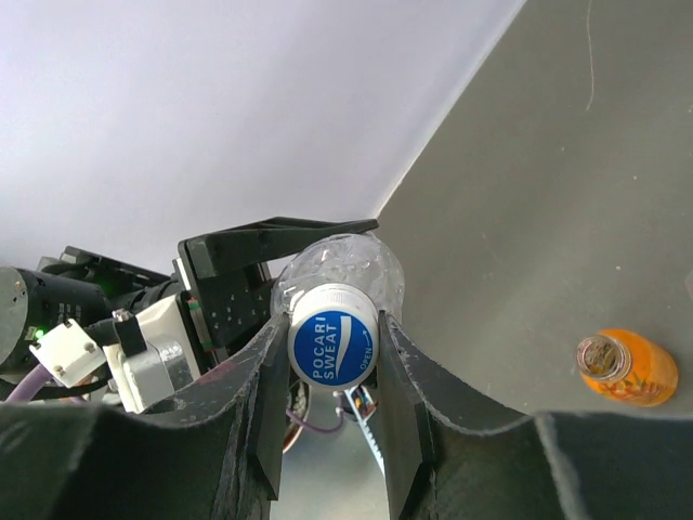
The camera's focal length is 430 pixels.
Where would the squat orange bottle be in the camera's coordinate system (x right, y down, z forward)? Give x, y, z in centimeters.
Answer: (22.5, 8.4, 34.0)
